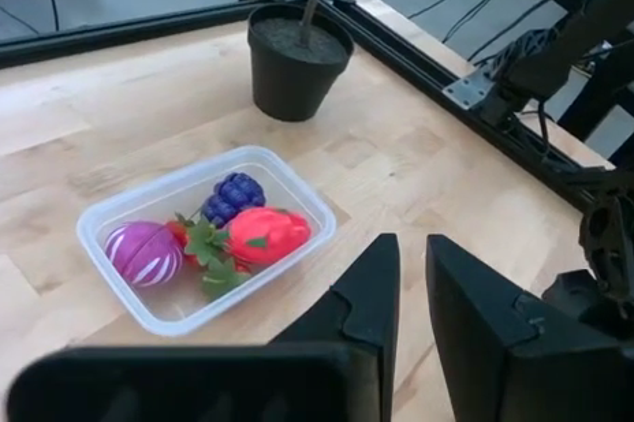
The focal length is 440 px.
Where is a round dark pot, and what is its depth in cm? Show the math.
Location: (294, 79)
Edges: (252, 62), (347, 62)
Size in pixels = 347 − 252 = 95 px
Real size ≈ 10.6 cm
Distance = focal length × real size ÷ size in pixels = 440 × 10.6 ÷ 95 = 49.1 cm
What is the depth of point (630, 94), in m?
0.90
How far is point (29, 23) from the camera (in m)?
1.75
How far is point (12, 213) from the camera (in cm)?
34.9
